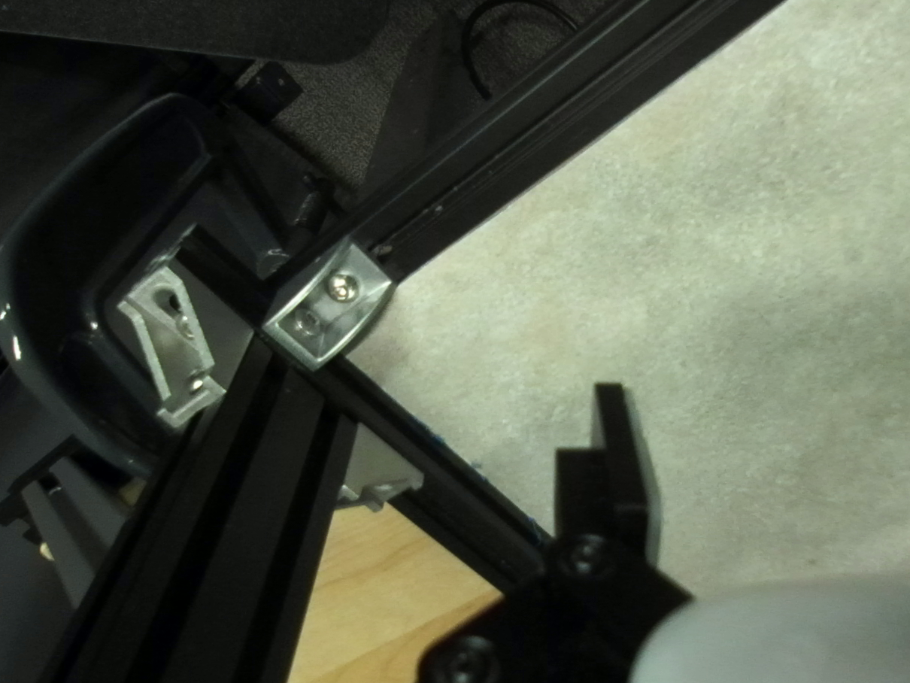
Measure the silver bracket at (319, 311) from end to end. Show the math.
True span ≈ 3.4 cm
Edges: (283, 347), (371, 260)
Span in the image = √((371 - 283)² + (347 - 260)²) = 124 px
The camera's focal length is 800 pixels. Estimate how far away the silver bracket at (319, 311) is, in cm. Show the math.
Distance from the camera = focal length · true span / span in the image = 800 · 3.4 / 124 = 21.9 cm
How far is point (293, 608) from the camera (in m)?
0.181
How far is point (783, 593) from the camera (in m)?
0.080
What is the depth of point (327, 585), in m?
0.317
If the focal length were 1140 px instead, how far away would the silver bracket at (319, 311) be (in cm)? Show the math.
Distance from the camera = focal length · true span / span in the image = 1140 · 3.4 / 124 = 31.3 cm
